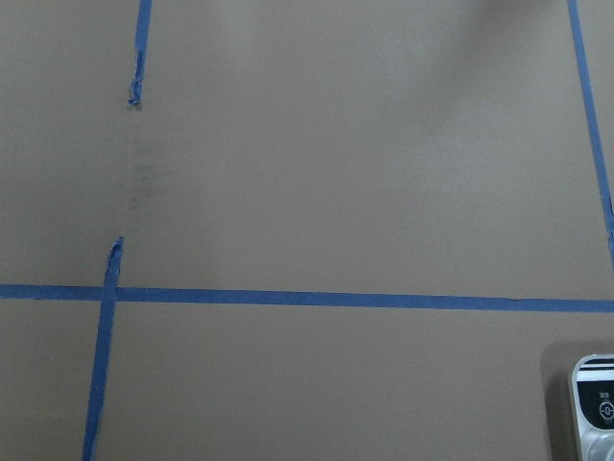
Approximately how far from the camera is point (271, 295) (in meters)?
0.330

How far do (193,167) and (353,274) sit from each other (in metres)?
0.148

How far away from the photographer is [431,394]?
1.068 feet

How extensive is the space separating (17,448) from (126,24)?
325 mm

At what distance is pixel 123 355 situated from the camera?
30.8 centimetres

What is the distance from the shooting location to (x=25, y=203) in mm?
325

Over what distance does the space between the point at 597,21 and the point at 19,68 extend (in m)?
0.518

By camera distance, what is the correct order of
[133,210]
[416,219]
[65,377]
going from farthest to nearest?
[416,219]
[133,210]
[65,377]

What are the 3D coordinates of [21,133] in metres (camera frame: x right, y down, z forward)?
(-0.217, -0.076, 0.337)

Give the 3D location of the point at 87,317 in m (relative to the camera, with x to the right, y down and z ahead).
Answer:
(-0.153, 0.059, 0.311)

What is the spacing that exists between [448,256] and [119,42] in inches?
12.51

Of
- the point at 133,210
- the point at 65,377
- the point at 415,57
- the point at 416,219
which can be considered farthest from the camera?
the point at 415,57

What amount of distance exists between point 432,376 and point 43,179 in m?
0.322

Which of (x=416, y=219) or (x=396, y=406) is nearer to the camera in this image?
(x=396, y=406)

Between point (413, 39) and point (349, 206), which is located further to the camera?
point (413, 39)

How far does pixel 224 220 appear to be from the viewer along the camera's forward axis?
33.9 centimetres

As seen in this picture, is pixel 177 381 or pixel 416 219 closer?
pixel 177 381

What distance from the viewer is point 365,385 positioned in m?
0.322

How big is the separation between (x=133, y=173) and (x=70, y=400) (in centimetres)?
16.5

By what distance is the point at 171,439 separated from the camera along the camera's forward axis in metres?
0.299

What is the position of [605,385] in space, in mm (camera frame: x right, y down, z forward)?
(216, 111, 322)

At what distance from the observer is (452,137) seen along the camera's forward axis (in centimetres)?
37.9

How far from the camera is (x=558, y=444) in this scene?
32.7cm
